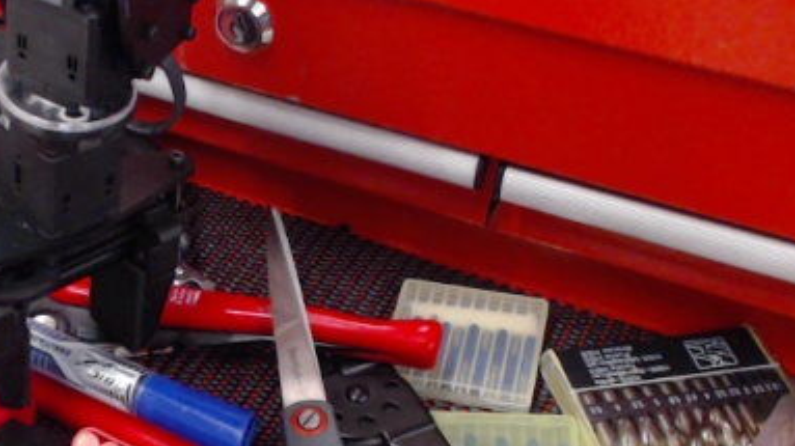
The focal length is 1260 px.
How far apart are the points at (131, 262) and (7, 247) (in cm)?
5.8
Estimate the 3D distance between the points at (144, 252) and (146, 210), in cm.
1.3
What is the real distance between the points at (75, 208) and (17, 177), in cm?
1.9
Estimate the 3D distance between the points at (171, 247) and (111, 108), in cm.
7.3
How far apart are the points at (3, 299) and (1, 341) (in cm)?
1.3
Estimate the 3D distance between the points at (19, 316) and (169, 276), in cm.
6.3
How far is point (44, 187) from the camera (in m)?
0.363
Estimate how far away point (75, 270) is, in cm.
40.4
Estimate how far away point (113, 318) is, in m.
0.447
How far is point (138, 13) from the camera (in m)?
0.327
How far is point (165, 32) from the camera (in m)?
0.347
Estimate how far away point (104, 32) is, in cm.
33.2
